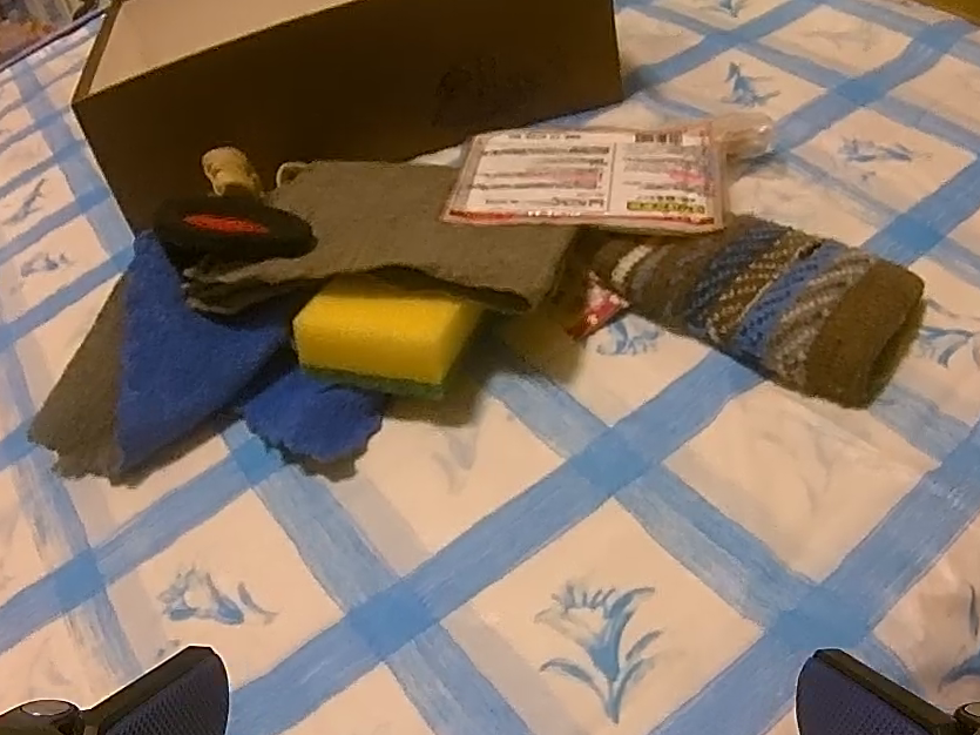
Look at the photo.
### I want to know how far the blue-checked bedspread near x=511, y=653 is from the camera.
31.6 centimeters

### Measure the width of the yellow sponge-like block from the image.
4.4 centimeters

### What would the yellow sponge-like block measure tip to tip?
7.7 centimeters

